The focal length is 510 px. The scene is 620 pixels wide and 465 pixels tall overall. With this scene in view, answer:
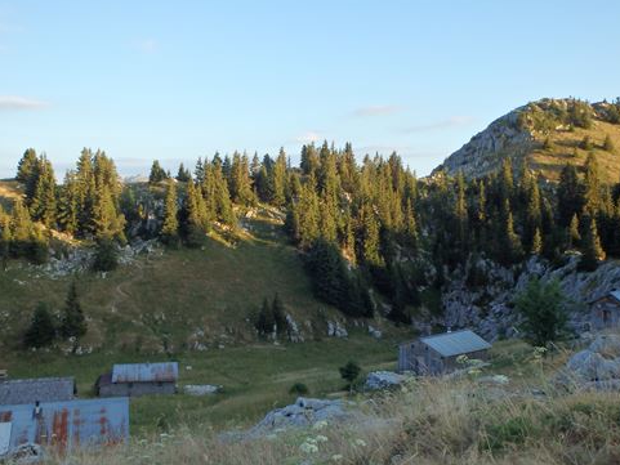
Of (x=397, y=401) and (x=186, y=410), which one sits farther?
(x=186, y=410)

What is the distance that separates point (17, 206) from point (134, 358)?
30.2 metres

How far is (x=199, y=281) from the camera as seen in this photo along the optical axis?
259 feet

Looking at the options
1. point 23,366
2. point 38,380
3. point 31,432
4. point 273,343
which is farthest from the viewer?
point 273,343

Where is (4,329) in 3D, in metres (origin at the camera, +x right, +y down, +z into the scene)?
(-36.10, 11.44, 59.02)

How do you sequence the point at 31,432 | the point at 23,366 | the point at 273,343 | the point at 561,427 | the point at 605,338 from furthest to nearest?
the point at 273,343 → the point at 23,366 → the point at 31,432 → the point at 605,338 → the point at 561,427

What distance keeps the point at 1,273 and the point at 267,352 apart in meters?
36.6

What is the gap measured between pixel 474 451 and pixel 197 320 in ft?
227

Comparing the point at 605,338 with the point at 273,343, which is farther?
the point at 273,343

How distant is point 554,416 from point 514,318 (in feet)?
250

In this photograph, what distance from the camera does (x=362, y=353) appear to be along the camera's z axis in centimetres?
7110

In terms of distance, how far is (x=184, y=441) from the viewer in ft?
32.3

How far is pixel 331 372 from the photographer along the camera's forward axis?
55355 millimetres

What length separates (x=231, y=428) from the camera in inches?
555

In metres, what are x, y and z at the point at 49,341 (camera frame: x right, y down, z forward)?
(-30.59, 12.88, 58.99)

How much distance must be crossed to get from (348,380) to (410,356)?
7.96 metres

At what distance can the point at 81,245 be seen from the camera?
77.1 meters

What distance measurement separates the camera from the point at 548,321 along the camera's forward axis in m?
34.4

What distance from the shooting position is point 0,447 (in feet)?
90.0

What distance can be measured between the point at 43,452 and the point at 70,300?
5608 cm

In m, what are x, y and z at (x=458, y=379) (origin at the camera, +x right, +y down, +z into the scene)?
(3.02, 3.01, 10.79)

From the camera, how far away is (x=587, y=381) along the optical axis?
353 inches

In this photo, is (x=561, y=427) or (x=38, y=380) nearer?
(x=561, y=427)
